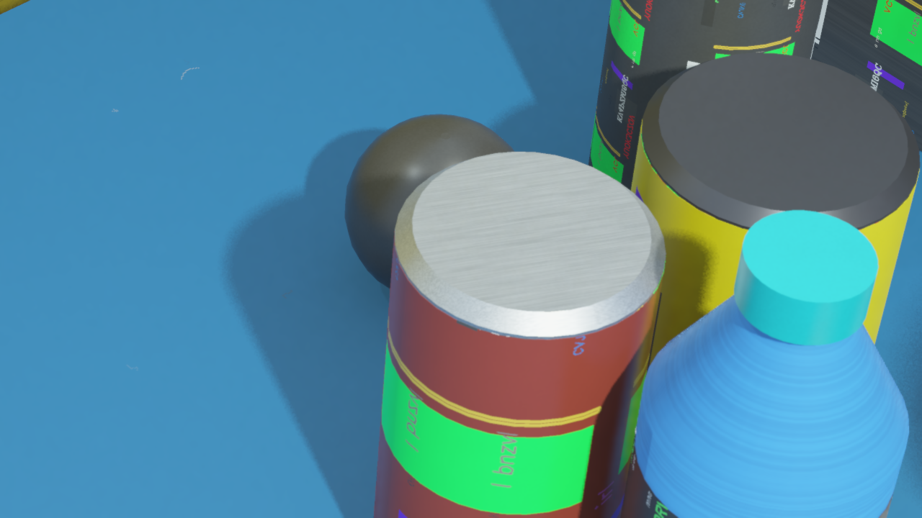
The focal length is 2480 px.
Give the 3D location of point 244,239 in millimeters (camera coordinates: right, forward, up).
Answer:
(-67, 769, 6)

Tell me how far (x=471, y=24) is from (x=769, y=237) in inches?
12.85

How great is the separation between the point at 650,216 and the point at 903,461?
155 millimetres

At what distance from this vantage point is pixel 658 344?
0.671m

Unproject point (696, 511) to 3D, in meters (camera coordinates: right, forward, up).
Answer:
(0.054, 0.565, -0.058)

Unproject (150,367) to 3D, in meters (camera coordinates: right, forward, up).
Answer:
(-0.091, 0.725, -0.032)

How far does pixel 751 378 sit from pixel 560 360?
0.053 metres

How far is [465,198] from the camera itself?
0.604 metres

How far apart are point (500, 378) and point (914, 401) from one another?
197 millimetres

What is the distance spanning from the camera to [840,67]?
0.834 m

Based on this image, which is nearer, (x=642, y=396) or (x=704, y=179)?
(x=642, y=396)

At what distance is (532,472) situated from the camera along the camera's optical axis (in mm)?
608

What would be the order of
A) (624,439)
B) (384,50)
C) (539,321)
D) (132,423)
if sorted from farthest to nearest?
1. (384,50)
2. (132,423)
3. (624,439)
4. (539,321)

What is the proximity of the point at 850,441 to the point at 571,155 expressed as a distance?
0.271 meters

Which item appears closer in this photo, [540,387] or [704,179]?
[540,387]

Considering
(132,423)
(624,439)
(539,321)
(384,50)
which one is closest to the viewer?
(539,321)

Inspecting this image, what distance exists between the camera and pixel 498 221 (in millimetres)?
599

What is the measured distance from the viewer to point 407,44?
0.847 meters

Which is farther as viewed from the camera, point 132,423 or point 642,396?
point 132,423

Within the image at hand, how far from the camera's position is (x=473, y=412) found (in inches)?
23.49

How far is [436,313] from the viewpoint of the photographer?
58.4 centimetres

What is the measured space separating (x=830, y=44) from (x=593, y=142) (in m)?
0.104

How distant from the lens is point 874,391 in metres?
0.559
